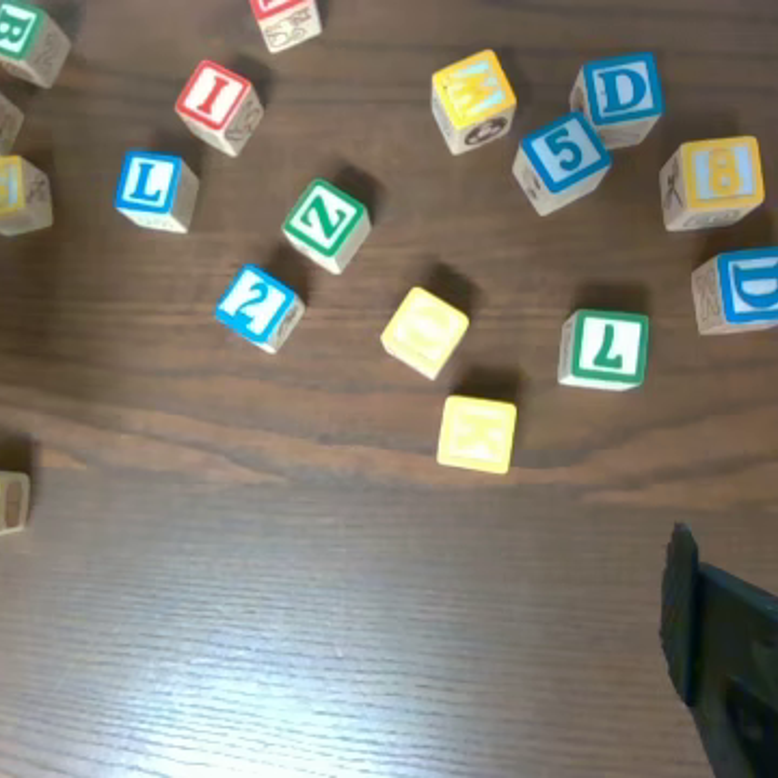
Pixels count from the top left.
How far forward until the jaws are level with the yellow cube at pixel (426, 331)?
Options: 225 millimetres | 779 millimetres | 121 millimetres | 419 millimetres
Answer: 225 millimetres
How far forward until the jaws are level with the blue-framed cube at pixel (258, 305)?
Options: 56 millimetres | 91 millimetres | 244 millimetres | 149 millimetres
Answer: 244 millimetres
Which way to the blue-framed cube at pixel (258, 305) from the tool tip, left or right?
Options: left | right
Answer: left
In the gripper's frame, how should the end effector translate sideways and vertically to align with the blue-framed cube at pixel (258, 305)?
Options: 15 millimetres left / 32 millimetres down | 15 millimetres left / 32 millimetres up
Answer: 15 millimetres left / 32 millimetres down
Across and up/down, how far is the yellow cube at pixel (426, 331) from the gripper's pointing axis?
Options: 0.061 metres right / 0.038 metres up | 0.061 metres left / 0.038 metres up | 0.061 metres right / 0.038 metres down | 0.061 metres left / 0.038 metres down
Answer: 0.061 metres right / 0.038 metres down
